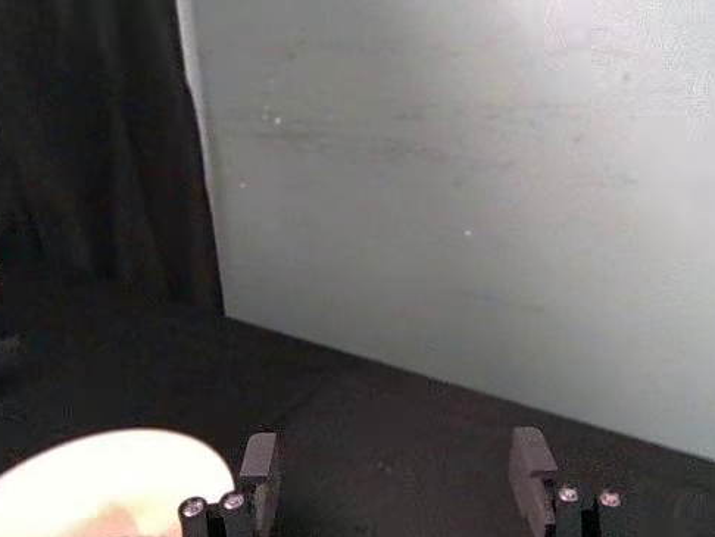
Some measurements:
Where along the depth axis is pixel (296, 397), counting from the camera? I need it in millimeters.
Pixel (296, 397) is at a depth of 504 mm.
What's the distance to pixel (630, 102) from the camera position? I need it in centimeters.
Pixel (630, 102) sits 63.7 cm from the camera.
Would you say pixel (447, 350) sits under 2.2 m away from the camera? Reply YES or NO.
YES
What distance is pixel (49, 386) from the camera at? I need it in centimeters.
From the lens, pixel (49, 386) is about 53.6 cm away.
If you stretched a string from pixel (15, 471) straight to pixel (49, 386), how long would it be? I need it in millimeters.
Pixel (49, 386) lies at a distance from pixel (15, 471) of about 252 mm.
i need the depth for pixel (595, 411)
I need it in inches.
Measured from the camera, pixel (595, 411) is 30.9 in away.
